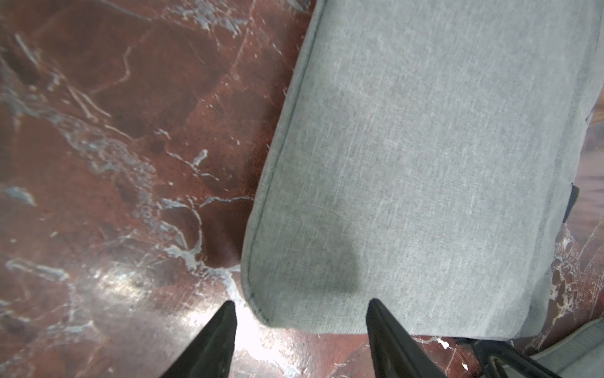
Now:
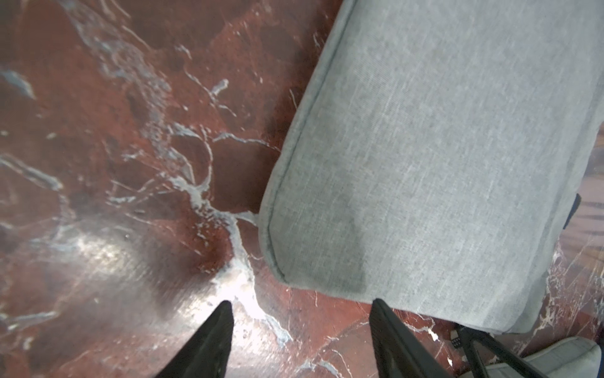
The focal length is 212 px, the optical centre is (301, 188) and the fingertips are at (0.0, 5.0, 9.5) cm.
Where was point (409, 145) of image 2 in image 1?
[377, 180]
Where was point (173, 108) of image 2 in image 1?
[159, 186]
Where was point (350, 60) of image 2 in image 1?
[307, 114]
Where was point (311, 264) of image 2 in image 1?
[292, 308]
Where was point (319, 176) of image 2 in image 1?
[290, 226]
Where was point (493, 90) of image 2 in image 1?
[461, 110]
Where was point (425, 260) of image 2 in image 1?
[411, 285]
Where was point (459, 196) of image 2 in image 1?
[438, 218]
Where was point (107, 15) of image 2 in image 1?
[90, 119]
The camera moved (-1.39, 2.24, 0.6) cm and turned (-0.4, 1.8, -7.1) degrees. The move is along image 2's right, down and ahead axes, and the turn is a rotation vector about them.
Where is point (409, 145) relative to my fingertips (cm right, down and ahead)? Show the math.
Same point in image 1: (377, 180)
Lens distortion: small
Corrected for the turn = (377, 180) rotated by (0.4, -1.8, 7.1) degrees = (370, 188)
Parallax in y = 188 − 145 = 43 px
Pixels from centre = 188 − 188 = 0 px
Depth = (focal length × move down − pixels from centre × move ahead) ÷ parallax = (212 × 2.24 − 0 × 0.6) ÷ 43 = (474.88 − 0) ÷ 43 = 474.88 ÷ 43 = 11.0 cm
Right of the camera = (x − centre x) × depth ÷ focal length = (409 − 301) × 11.0 ÷ 212 = 5.6 cm
Down from the camera = (y − centre y) × depth ÷ focal length = (145 − 188) × 11.0 ÷ 212 = -2.2 cm
Offset = (right, down, depth) − fingertips = (5.6, -2.2, 11.0) − (0.0, 5.0, 9.5) = (5.6, -7.2, 1.5) cm
If I closed now, would that point be between the fingertips? no
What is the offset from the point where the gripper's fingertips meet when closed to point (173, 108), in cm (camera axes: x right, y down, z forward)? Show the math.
Same point in image 1: (159, 186)
Lens distortion: small, but non-square pixels can throw off triangulation
Depth ≈ 9.1 cm
Right of the camera ≈ -5.6 cm
Down from the camera ≈ -3.2 cm
Offset = (right, down, depth) − fingertips = (-5.6, -3.2, 9.1) − (0.0, 5.0, 9.5) = (-5.6, -8.2, -0.4) cm
If I closed now, would that point be between the fingertips? no
